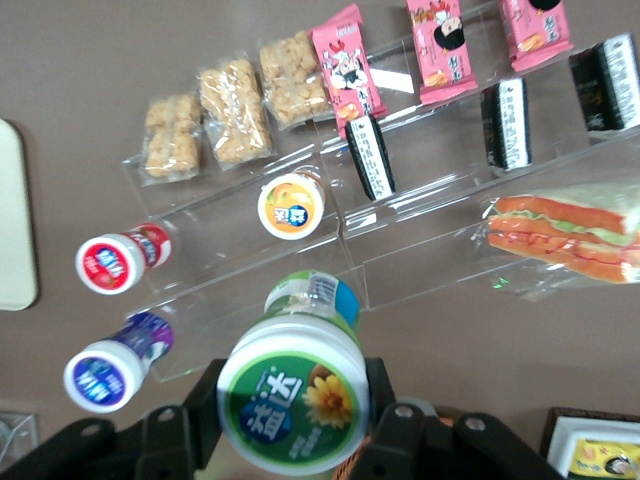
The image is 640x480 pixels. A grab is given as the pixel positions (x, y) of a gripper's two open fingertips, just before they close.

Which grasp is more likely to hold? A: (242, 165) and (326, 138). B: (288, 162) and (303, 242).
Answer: B

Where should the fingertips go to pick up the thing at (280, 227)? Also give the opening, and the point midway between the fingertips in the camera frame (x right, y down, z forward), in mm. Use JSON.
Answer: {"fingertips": [[267, 171], [323, 235]], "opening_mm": 76, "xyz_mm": [-26, -34, 353]}

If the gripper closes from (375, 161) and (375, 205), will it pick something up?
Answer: No

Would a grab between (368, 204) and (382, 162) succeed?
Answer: No

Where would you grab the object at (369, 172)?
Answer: [[343, 166], [396, 150]]

